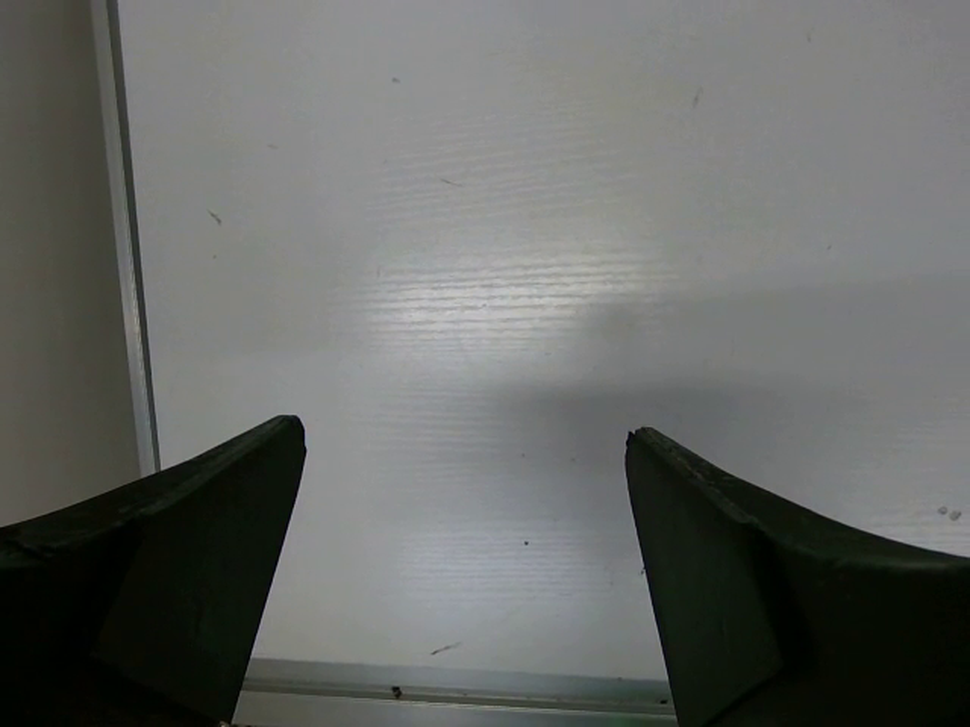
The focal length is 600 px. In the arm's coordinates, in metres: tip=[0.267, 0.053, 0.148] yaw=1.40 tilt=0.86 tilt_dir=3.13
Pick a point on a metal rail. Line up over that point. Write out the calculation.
Metal rail: pixel (129, 244)
Where the gripper would land: (527, 393)
Error right in the picture ≈ -0.225 m
Error up in the picture ≈ 0.078 m
Picture right, in the arm's axes = (cos(yaw), sin(yaw)) = (cos(1.40), sin(1.40)) = (0.170, 0.985)
Picture up, in the arm's axes = (-sin(yaw), cos(yaw)) = (-0.985, 0.170)
Move = error right × picture right + error up × picture up = -0.225 × (0.170, 0.985) + 0.078 × (-0.985, 0.170) = (-0.115, -0.208) m
Target = tip + move = (0.267, 0.053) + (-0.115, -0.208) = (0.152, -0.155) m
Distance to move = √((-0.115)² + (-0.208)²) = 0.238 m
Lined up to begin with (within 0.02 m)? 0.238 ≥ 0.02, so no
